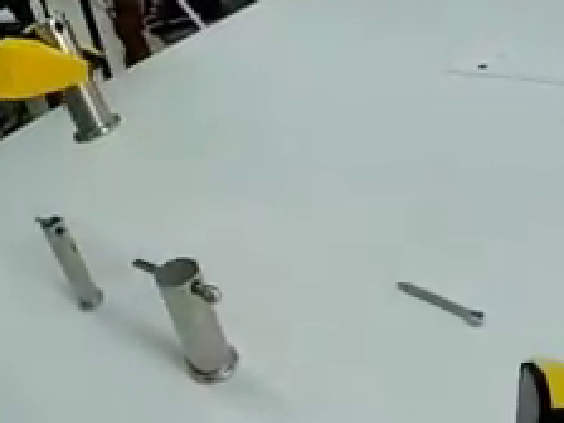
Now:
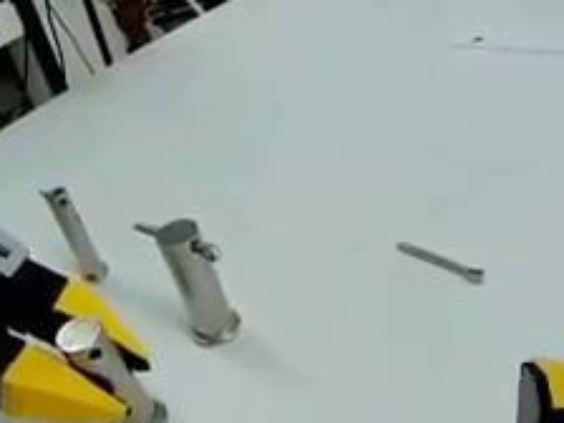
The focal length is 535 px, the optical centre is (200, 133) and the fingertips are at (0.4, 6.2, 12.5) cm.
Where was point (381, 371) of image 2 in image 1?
[378, 412]
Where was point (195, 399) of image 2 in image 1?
out of view
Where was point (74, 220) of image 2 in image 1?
[70, 249]
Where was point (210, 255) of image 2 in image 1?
[210, 296]
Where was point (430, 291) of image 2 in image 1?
[429, 332]
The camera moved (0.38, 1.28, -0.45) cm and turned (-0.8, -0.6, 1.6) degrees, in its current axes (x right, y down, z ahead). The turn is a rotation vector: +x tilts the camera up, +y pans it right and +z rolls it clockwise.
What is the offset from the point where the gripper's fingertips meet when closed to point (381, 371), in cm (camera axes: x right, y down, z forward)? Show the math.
In image 1: (378, 412)
Lens distortion: too large to triangulate
Estimated depth ≈ 20.0 cm
Right of the camera ≈ 7.6 cm
Down from the camera ≈ 10.0 cm
From the fingertips = (right, down, depth) − fingertips = (7.6, 10.0, 20.0) − (0.4, 6.2, 12.5) = (7.2, 3.8, 7.5) cm
Between the fingers? no
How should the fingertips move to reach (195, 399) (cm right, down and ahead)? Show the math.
In image 1: out of view, so can't triangulate
Estimated depth ≈ 21.6 cm
Right of the camera ≈ -0.2 cm
Down from the camera ≈ 11.8 cm
From the fingertips = (right, down, depth) − fingertips = (-0.2, 11.8, 21.6) − (0.4, 6.2, 12.5) = (-0.6, 5.6, 9.1) cm
Between the fingers? no
